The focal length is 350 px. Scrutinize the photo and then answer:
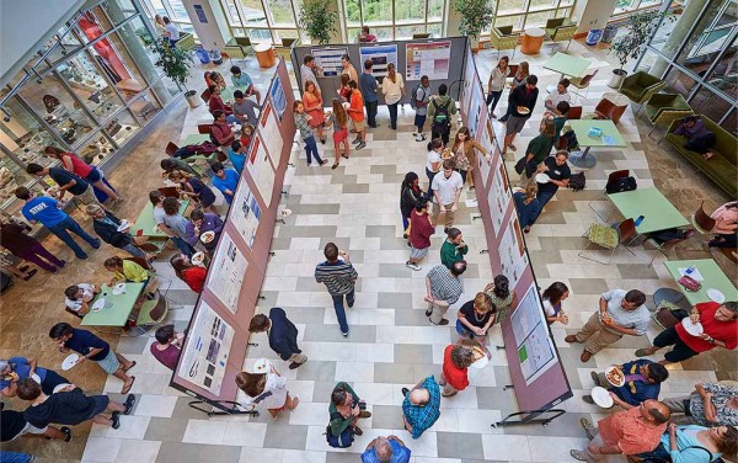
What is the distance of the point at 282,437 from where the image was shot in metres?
4.66

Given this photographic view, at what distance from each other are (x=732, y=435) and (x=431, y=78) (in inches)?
332

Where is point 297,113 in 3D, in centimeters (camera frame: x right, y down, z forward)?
(-149, -243, 720)

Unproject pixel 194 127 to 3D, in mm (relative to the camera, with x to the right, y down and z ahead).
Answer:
(-5091, -3040, 10188)

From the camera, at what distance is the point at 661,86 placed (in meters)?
8.40

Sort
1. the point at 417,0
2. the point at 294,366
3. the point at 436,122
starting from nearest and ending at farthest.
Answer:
the point at 294,366, the point at 436,122, the point at 417,0

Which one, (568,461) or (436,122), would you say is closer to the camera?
(568,461)

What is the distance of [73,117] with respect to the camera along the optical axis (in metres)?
8.38

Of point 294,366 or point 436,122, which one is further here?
point 436,122

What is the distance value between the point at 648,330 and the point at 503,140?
4.93 metres

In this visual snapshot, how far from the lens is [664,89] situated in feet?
29.6

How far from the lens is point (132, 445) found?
15.7 feet

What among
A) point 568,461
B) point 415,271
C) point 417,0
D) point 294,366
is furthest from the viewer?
point 417,0

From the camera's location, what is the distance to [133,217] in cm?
786

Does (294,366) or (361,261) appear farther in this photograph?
(361,261)

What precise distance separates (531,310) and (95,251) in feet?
27.2

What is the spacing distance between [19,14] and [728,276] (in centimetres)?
1166

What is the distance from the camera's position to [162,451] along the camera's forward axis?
4.70 meters

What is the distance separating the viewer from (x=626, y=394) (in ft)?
13.4

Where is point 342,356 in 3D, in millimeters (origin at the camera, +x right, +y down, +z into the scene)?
(-403, 1903, 5309)

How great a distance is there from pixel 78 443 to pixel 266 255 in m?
3.69

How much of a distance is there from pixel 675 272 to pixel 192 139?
9.56 metres

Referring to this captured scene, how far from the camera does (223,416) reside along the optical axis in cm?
490
